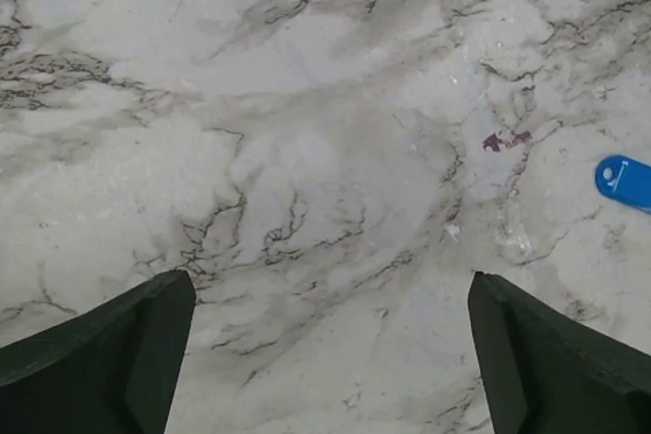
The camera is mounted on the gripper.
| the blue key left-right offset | right 15.1 centimeters |
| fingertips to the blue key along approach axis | 10.4 centimeters |
